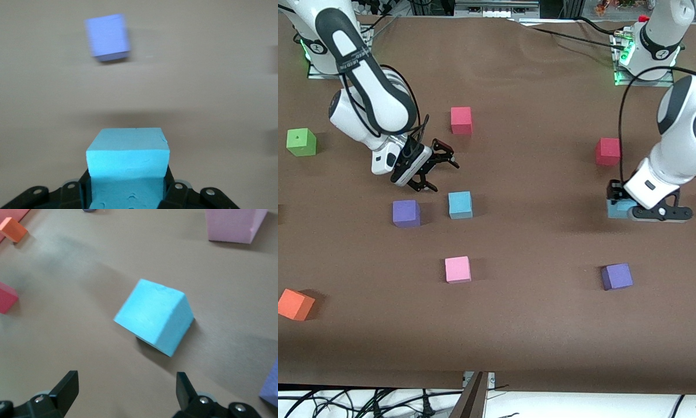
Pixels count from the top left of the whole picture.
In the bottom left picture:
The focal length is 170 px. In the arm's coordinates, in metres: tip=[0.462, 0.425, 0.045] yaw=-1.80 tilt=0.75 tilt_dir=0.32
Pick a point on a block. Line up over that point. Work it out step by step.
Block: at (154, 315)
Where the gripper would land: (151, 381)
Error right in the image ~ 0.032 m
Error up in the image ~ 0.055 m
Image right, in the arm's axes = (cos(yaw), sin(yaw)) = (cos(-1.80), sin(-1.80)) = (-0.227, -0.974)
Image up, in the arm's axes = (-sin(yaw), cos(yaw)) = (0.974, -0.227)
Move = error right * image right + error up * image up = 0.032 * (-0.227, -0.974) + 0.055 * (0.974, -0.227) = (0.046, -0.044) m
Target = tip + move = (0.462, 0.425) + (0.046, -0.044) = (0.508, 0.381) m
Distance to move = sqrt(0.046**2 + (-0.044)**2) = 0.064 m
Lined up already (within 0.02 m)? 0.064 >= 0.02, so no
